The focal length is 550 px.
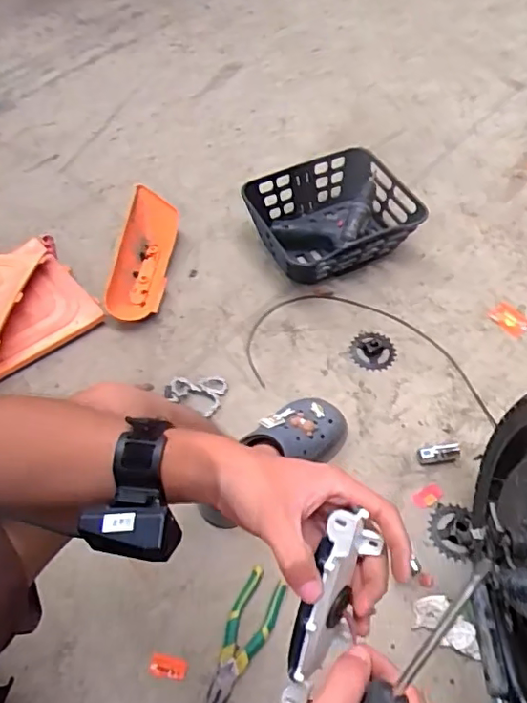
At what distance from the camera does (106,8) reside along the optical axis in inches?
76.78

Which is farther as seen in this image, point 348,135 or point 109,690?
point 348,135

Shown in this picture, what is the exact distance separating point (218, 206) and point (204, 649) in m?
0.937

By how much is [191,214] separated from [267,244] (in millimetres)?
261

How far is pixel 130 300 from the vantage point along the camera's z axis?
112.3 centimetres

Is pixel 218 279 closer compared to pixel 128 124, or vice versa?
pixel 218 279

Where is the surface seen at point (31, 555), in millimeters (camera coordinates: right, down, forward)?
(-207, 182, 489)

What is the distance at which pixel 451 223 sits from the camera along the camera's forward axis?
48.43 inches

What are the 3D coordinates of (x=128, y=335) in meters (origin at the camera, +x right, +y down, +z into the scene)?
(-0.267, -0.031, 1.081)

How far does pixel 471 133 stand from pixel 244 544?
3.839 ft

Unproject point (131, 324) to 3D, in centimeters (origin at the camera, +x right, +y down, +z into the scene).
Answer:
(-26.3, -5.4, 109.0)

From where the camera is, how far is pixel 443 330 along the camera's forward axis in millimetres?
1099

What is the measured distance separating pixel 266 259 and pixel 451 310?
1.304 feet

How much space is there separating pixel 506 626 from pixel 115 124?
140.6cm

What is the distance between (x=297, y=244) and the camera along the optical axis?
1172 mm

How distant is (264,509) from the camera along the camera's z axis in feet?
1.167

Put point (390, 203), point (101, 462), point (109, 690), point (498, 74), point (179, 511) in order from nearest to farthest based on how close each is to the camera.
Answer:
point (101, 462)
point (109, 690)
point (179, 511)
point (390, 203)
point (498, 74)

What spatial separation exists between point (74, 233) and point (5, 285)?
10.37 inches

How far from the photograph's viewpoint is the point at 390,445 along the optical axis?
37.84 inches

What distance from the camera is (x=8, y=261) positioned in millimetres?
1116

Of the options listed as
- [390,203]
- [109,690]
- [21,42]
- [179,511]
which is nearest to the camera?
[109,690]

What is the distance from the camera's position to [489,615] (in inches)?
22.31

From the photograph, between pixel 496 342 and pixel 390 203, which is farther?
pixel 390 203
